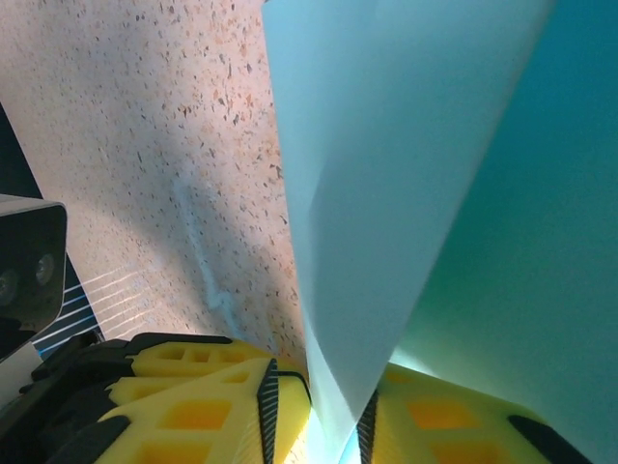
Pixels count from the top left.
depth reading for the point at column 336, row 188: 0.087 metres.
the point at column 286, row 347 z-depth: 0.147 metres.
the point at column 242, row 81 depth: 0.105 metres.
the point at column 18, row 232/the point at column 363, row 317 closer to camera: The point at column 363, row 317.
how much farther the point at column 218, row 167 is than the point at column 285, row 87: 0.040 metres.
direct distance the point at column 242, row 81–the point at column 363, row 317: 0.072 metres.
